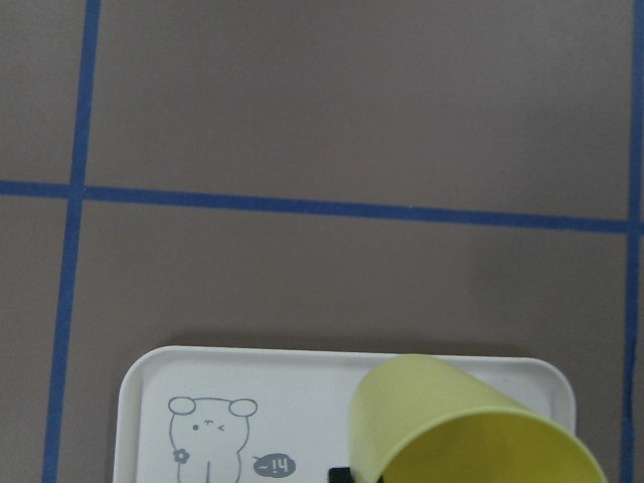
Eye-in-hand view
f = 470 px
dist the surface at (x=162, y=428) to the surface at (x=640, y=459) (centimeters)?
33.6

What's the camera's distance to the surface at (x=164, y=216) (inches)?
12.8

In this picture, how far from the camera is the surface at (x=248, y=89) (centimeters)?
33.3

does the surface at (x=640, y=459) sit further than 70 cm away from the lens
nope

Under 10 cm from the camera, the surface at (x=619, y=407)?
nope

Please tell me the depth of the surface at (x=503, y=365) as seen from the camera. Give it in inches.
12.8

